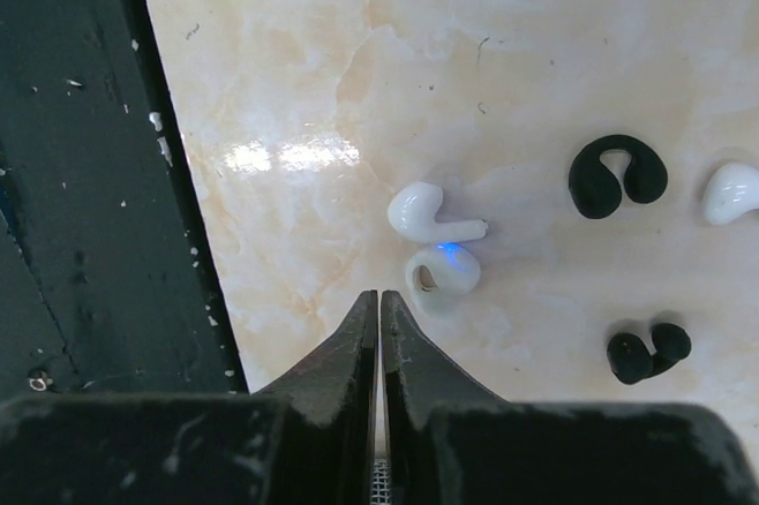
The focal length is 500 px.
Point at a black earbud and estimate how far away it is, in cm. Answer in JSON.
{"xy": [595, 188], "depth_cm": 14.3}
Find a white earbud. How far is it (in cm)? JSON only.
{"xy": [741, 190], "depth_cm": 13.9}
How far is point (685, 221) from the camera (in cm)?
15.5
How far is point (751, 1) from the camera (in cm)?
12.7
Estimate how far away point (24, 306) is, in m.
0.18
